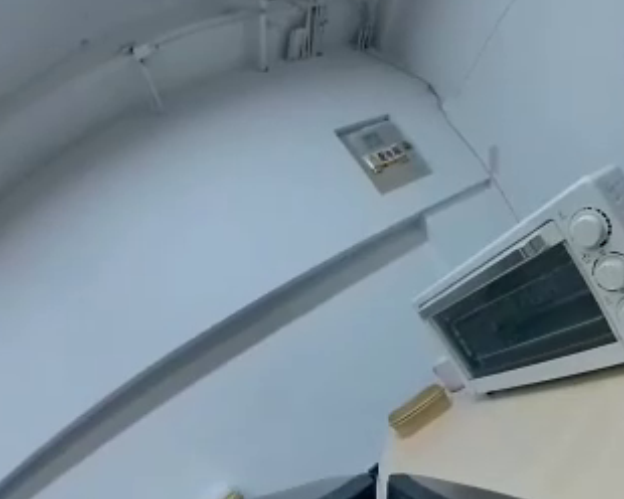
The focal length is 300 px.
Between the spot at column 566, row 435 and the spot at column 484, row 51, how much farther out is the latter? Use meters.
1.4
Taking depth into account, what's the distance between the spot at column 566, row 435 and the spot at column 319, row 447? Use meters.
1.3
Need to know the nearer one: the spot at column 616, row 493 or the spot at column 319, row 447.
spot at column 616, row 493
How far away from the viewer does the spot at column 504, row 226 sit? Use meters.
1.7
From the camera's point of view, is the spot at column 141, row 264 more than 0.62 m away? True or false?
True
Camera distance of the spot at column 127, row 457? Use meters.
1.2
